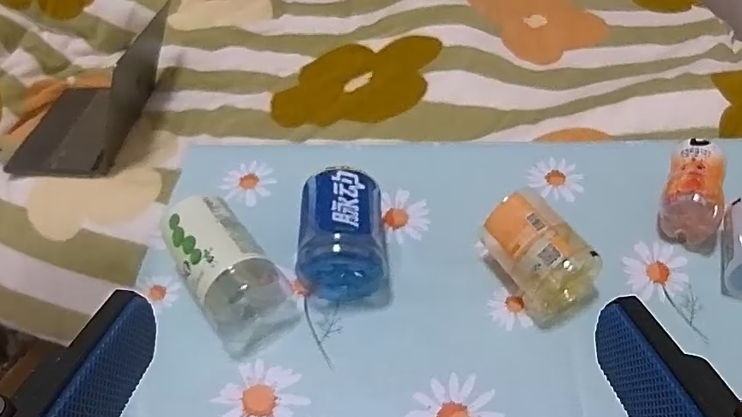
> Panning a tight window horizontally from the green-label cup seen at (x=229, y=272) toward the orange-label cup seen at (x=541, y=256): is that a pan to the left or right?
right
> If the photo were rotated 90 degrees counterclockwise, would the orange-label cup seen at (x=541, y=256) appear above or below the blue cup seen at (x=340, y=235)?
above
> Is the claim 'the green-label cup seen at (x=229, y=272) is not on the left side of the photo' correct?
no
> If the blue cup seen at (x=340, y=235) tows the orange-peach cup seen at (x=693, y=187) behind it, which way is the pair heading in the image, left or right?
left
